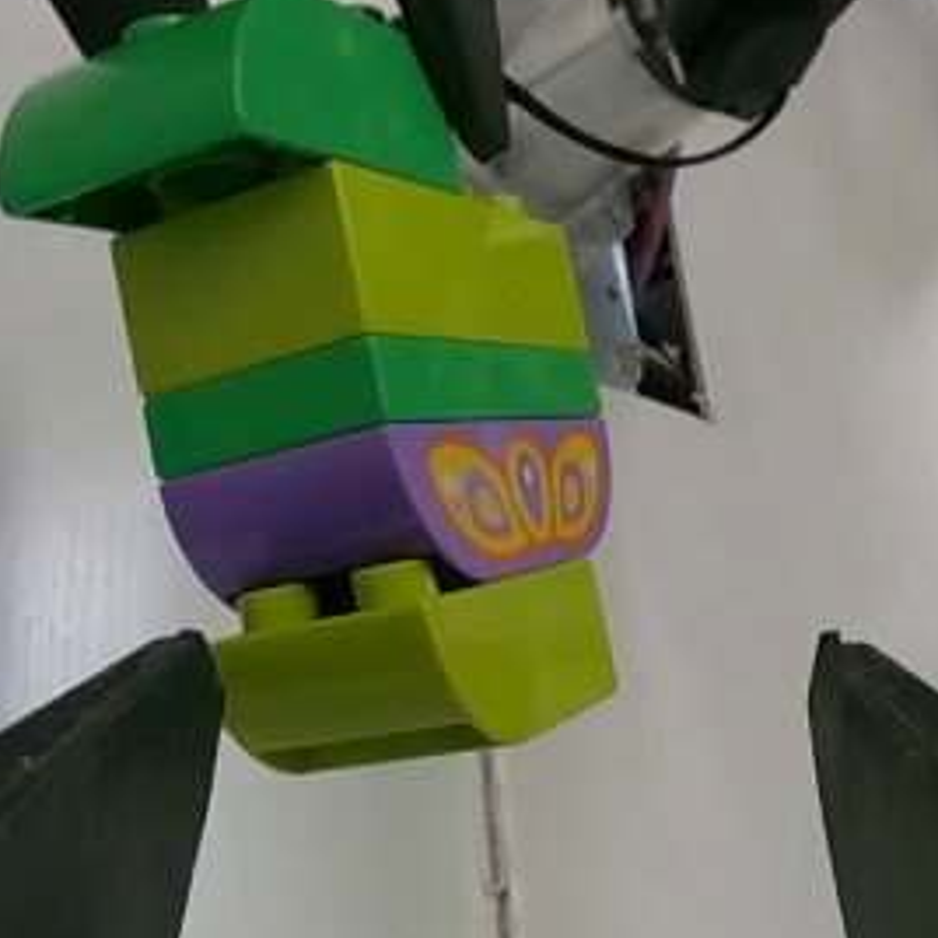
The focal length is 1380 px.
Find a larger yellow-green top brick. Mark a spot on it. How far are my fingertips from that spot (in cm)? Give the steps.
Where the fingertips would meet: pixel (507, 676), depth ≈ 14.9 cm
Larger yellow-green top brick: pixel (327, 257), depth ≈ 14.5 cm
Ahead = object depth - fingertip depth = 14.5 - 14.9 = -0.4 cm
Right of the fingertips ≈ -1.9 cm
Down from the fingertips ≈ -4.5 cm
Distance = √(ahead² + right² + down²) = √((-0.4)² + (-1.9)² + (-4.5)²) = 4.9 cm
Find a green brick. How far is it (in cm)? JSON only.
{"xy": [390, 379], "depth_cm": 14.6}
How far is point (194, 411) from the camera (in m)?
0.150
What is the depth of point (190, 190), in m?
0.147
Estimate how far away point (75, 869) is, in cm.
10.9
